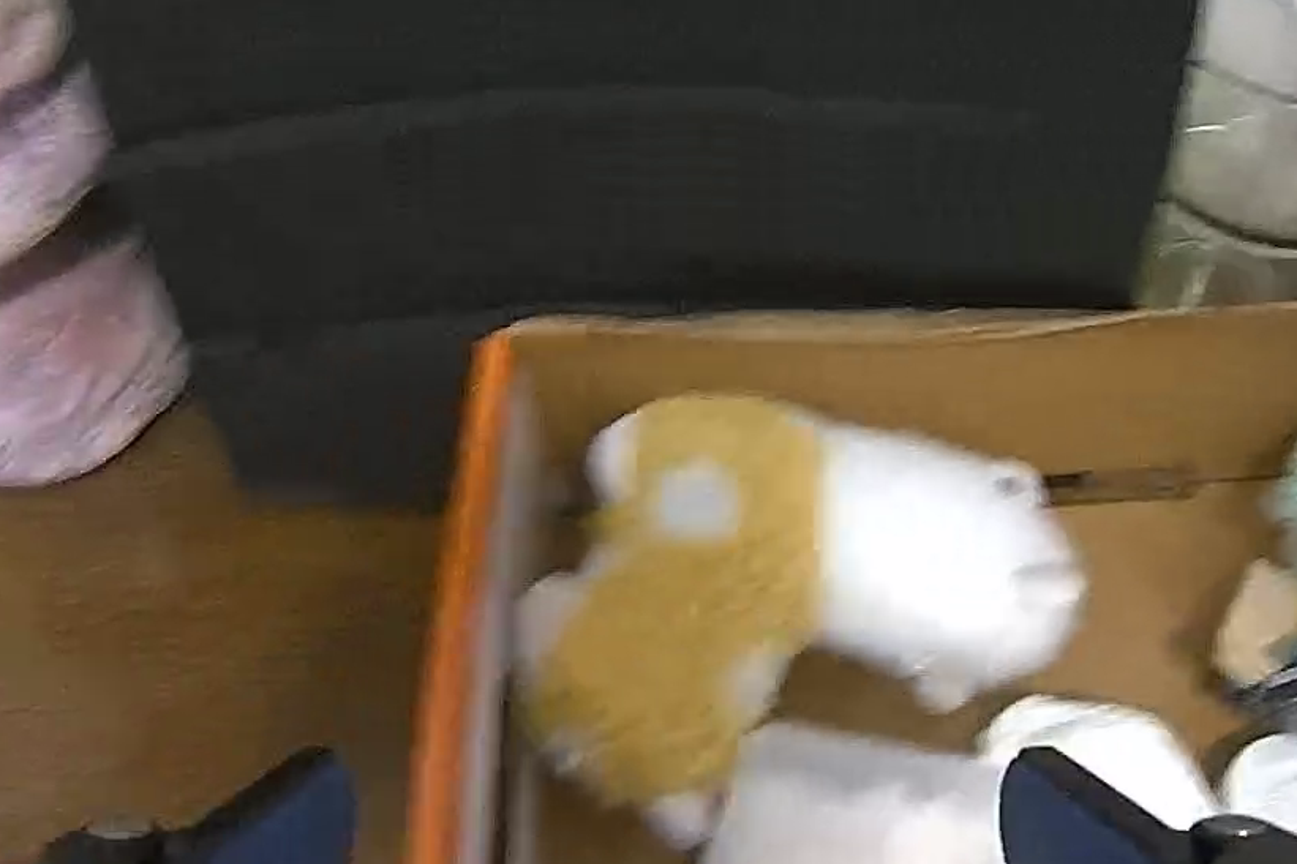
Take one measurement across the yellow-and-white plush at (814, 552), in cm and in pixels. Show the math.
Actual size ≈ 12.7 cm
Opposite edges: (526, 697), (1004, 457)
Apparent size = √((1004 - 526)² + (697 - 457)²) = 535 px
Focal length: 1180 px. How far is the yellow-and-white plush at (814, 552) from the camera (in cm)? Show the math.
Distance = focal length × actual size / apparent size = 1180 × 12.7 / 535 = 28.0 cm
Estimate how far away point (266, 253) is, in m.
0.282
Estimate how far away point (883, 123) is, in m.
0.253
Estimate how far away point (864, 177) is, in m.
0.263
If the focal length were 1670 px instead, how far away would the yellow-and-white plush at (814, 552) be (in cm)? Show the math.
Distance = focal length × actual size / apparent size = 1670 × 12.7 / 535 = 39.6 cm
